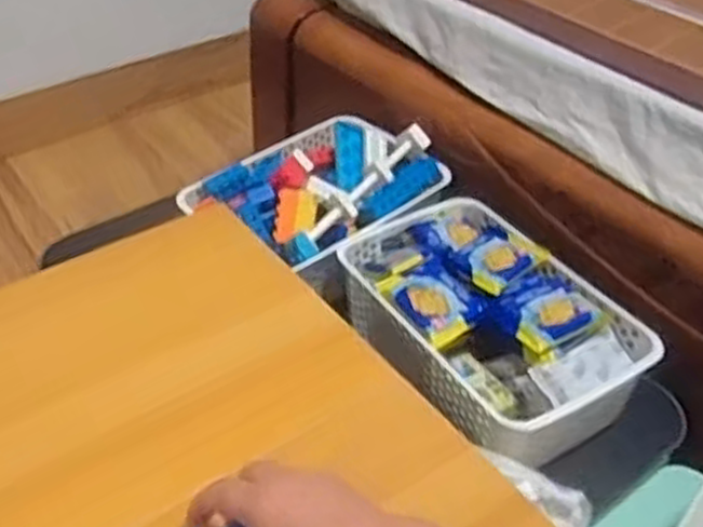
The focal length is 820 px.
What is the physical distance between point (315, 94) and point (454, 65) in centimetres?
25.8

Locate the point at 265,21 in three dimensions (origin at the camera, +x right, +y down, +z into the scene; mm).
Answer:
(-144, -404, 1324)

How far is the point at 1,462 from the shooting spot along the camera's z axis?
0.753m

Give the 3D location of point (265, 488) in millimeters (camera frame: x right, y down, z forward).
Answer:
(-54, 137, 510)

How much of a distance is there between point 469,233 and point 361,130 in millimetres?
238

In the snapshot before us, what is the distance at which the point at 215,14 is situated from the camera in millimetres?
1999

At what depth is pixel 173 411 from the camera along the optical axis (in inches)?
32.54

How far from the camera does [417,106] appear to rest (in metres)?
1.107

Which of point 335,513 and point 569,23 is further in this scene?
point 569,23

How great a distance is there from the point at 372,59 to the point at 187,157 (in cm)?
83.5

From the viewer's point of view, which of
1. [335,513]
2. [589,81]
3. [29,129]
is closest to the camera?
[335,513]

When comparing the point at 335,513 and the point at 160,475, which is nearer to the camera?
the point at 335,513

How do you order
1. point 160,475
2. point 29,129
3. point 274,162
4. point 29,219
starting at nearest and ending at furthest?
1. point 160,475
2. point 274,162
3. point 29,219
4. point 29,129

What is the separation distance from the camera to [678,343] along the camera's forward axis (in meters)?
0.915

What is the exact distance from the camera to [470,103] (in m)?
1.058

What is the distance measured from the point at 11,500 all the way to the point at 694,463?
69.6 centimetres

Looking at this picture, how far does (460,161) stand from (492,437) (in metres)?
0.405

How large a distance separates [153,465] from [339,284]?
0.292 m

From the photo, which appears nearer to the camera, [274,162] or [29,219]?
[274,162]

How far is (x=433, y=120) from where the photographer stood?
1.094m

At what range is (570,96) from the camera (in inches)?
38.26

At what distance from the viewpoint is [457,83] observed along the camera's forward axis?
1.074 m

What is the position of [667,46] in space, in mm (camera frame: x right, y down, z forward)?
(375, -260, 989)
